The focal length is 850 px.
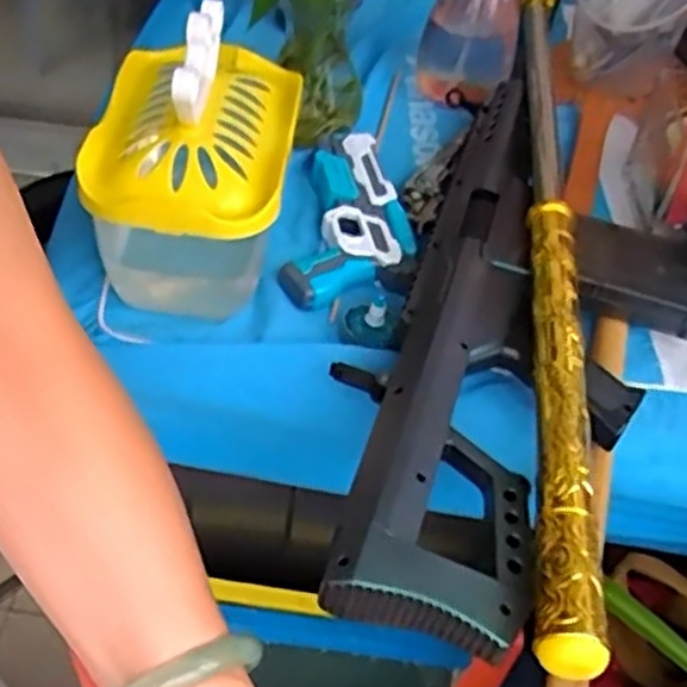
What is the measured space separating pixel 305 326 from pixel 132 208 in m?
0.143

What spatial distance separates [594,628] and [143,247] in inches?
13.93

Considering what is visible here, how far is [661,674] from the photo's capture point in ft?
1.802

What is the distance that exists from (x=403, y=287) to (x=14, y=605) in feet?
3.037

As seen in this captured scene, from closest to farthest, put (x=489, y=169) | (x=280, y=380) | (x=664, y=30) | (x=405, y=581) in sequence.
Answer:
(x=405, y=581), (x=280, y=380), (x=489, y=169), (x=664, y=30)

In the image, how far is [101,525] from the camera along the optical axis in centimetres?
32.2

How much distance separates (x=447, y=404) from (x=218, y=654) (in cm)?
20.0

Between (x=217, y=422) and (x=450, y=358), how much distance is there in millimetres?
169

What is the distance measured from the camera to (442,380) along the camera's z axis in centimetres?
48.5

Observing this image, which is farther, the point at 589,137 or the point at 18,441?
the point at 589,137

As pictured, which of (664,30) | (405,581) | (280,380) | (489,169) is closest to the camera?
(405,581)

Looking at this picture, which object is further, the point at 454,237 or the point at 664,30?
the point at 664,30

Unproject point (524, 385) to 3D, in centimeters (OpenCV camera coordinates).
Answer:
(11.1, 2.6, 53.3)

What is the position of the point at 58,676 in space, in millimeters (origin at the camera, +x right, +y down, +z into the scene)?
(-405, 475, 1195)

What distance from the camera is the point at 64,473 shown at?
0.320m

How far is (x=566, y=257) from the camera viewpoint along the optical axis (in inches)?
20.54

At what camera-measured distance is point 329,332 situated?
0.562m

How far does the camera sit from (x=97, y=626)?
1.066 feet

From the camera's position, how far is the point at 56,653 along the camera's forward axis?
1.216 meters

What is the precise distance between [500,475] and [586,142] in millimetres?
417

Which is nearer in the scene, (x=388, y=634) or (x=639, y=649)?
(x=639, y=649)

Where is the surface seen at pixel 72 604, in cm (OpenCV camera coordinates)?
(-10.6, 10.2, 32.9)

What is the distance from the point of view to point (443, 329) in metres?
0.506
